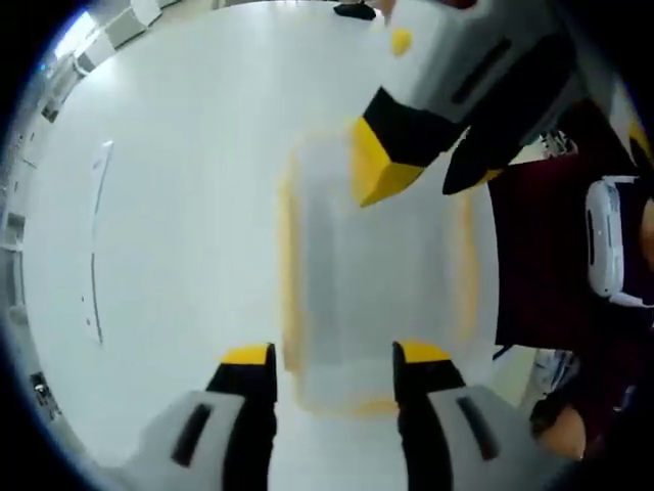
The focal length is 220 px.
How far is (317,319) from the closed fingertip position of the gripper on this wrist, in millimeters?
71

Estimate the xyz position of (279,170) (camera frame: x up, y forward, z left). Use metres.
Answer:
(0.074, 0.200, 0.051)

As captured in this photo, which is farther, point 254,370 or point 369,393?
point 369,393

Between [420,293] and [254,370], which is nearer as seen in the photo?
[254,370]

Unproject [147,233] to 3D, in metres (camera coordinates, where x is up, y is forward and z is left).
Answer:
(0.012, 0.170, 0.199)

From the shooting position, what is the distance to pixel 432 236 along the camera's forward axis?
0.22m

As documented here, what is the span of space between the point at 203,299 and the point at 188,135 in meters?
0.19

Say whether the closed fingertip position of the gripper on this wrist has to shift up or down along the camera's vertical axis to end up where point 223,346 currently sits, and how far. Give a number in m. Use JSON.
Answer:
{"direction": "down", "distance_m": 0.048}

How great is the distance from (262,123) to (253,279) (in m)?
0.17

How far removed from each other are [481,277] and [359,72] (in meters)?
0.33

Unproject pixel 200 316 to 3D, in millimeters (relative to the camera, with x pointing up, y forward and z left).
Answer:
(-70, 174, 127)

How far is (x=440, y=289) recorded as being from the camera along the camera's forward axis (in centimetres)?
21.6

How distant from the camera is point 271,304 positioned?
18.7 centimetres

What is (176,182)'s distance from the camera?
0.595 feet

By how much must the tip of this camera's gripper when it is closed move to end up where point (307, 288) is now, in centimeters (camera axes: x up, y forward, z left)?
(1.0, 6.9, 2.0)

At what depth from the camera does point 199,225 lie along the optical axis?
18.2 centimetres

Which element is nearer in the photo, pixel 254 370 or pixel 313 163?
pixel 254 370

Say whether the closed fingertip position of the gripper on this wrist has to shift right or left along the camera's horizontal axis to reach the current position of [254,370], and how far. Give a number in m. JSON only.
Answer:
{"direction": "left", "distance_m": 0.029}

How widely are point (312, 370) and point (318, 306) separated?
0.223 feet

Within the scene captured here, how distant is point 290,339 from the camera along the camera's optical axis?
186 mm

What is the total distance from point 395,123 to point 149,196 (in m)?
0.25

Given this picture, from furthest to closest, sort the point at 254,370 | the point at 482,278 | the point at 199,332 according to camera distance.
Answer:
the point at 482,278 > the point at 199,332 > the point at 254,370

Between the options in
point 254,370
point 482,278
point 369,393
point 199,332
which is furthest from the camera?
point 482,278

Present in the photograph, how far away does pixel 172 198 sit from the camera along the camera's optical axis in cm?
17.9

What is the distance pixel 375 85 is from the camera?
0.765 feet

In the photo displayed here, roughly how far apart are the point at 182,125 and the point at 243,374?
0.27m

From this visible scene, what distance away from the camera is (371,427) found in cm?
18.8
